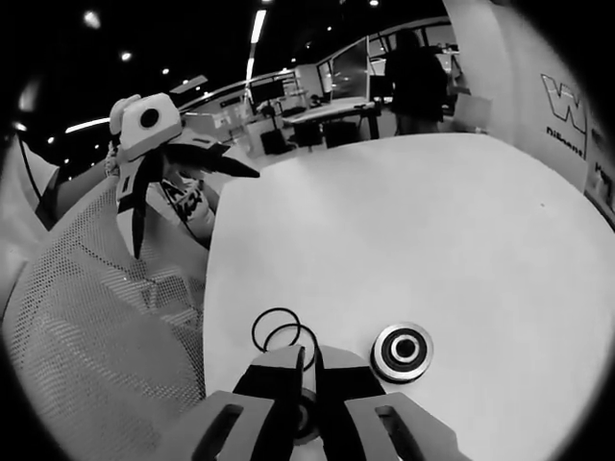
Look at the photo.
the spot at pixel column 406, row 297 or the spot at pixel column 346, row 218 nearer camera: The spot at pixel column 406, row 297.
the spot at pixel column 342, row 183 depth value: 32.6 centimeters.
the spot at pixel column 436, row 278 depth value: 15.8 centimeters.
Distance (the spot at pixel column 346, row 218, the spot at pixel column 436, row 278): 13.3 centimeters.
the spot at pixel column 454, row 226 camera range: 19.9 centimeters.
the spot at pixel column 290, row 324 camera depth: 15.9 centimeters.
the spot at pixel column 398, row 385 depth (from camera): 10.4 centimeters.
